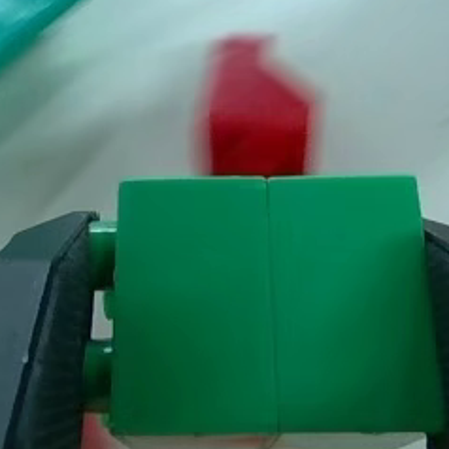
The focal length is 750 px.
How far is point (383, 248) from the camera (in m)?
0.092
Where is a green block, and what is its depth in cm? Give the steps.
Position in the image: (270, 304)
Edge pixels: (105, 316), (432, 312)
Apparent span = √((432 - 105)² + (316 - 312)²) = 327 px
True span ≈ 3.9 cm
Depth = focal length × true span / apparent span = 750 × 3.9 / 327 = 8.9 cm
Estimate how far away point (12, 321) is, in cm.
7.1
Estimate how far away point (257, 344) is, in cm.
8.8
